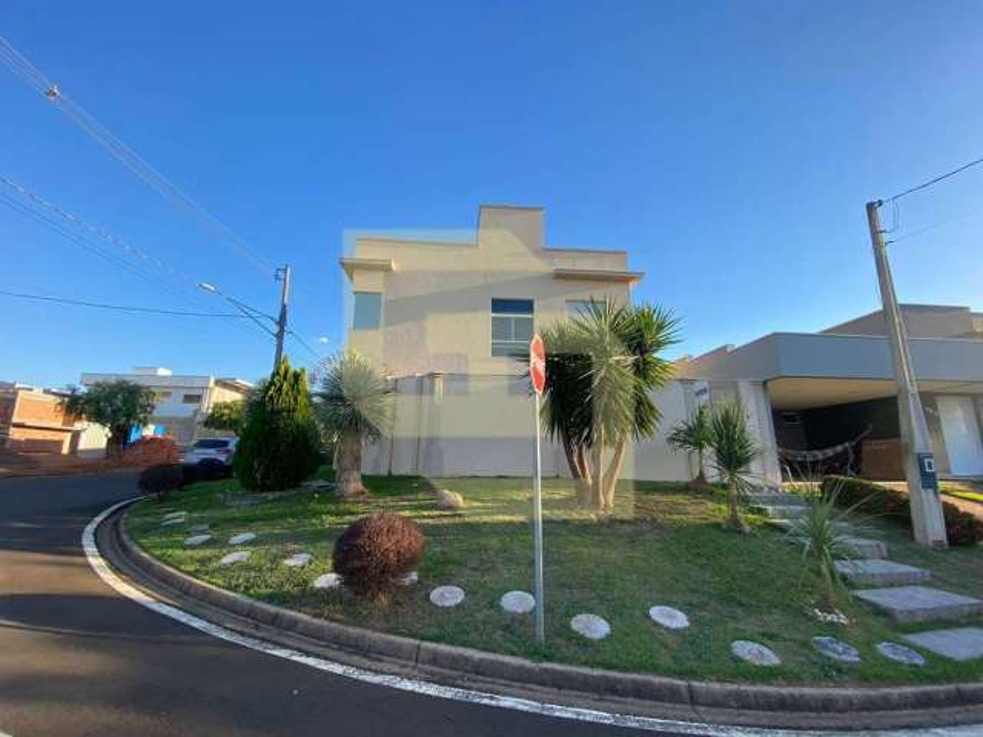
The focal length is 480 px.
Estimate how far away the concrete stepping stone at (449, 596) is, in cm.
493.0
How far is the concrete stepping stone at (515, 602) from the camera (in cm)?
482.0
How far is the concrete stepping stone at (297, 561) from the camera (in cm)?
589.1
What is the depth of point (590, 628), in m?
4.426
